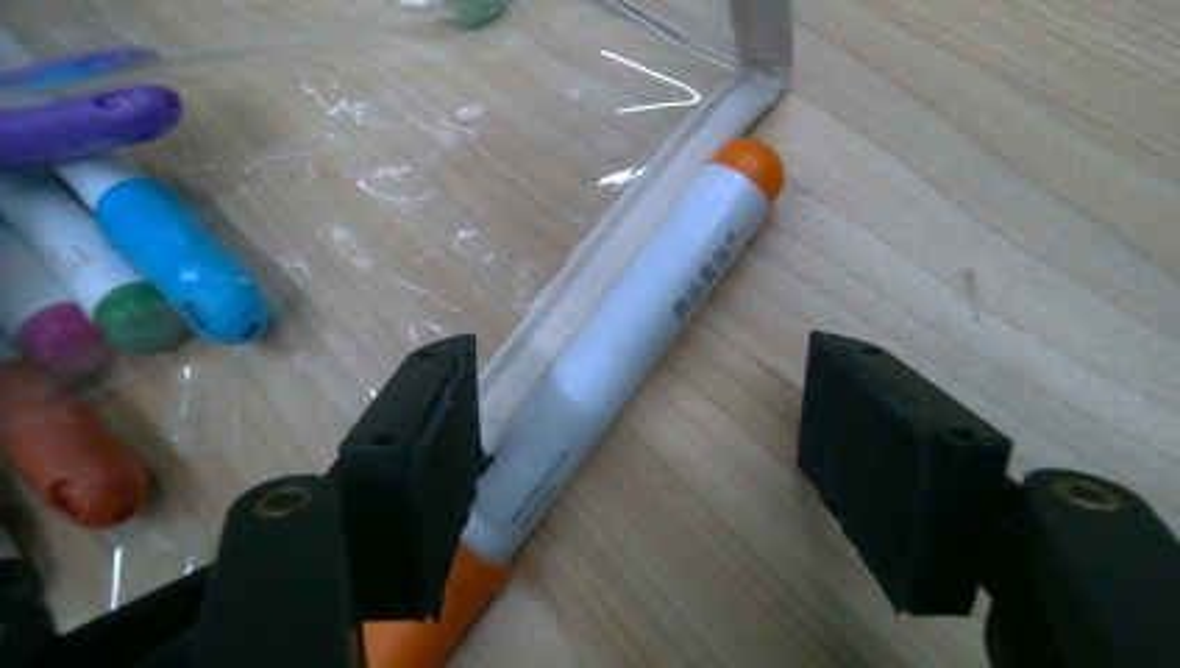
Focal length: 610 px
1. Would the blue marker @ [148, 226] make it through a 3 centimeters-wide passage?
yep
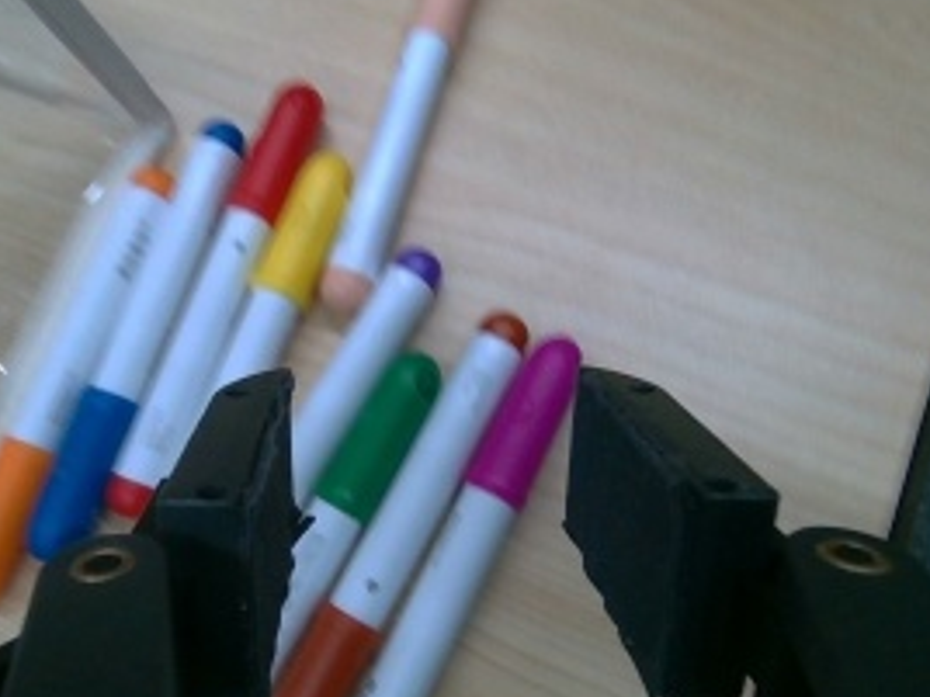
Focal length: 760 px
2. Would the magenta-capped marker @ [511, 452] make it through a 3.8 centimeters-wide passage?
yep
